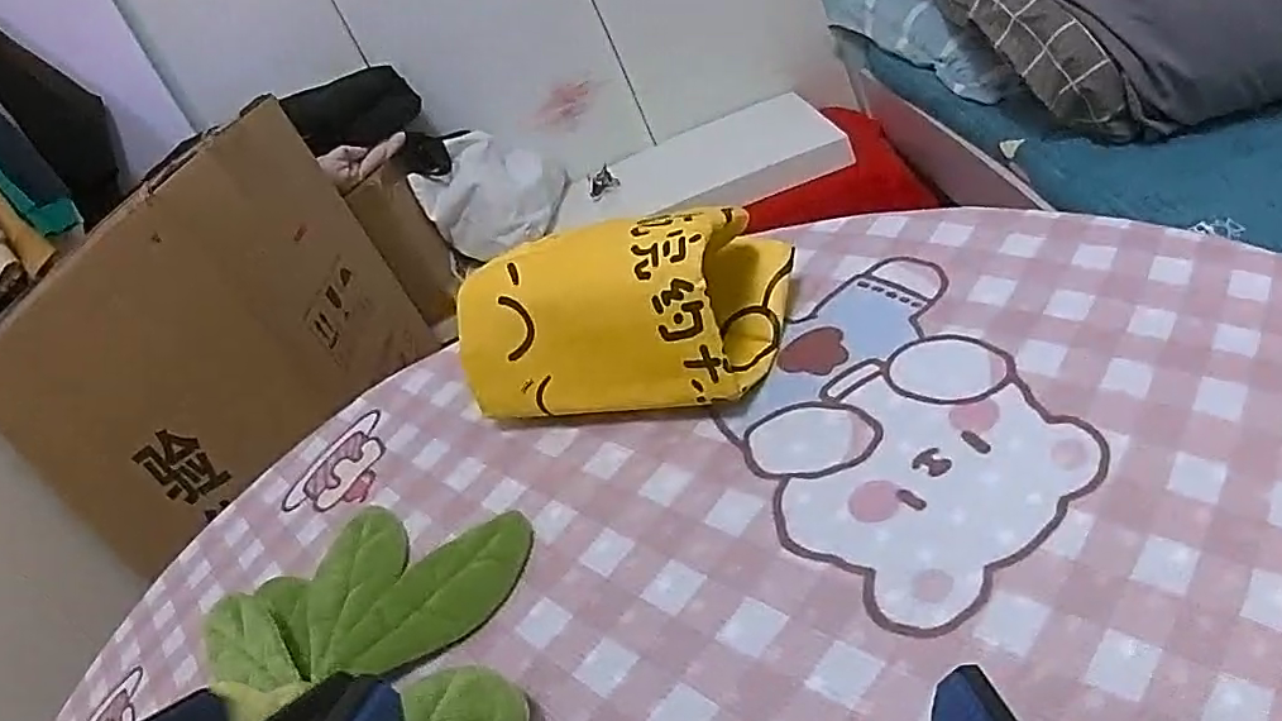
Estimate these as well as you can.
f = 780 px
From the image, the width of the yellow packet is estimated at 0.055 meters.
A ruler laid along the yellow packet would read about 0.101 meters.
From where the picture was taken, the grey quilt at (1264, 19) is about 0.555 meters away.
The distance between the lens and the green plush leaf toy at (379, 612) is 0.203 meters.
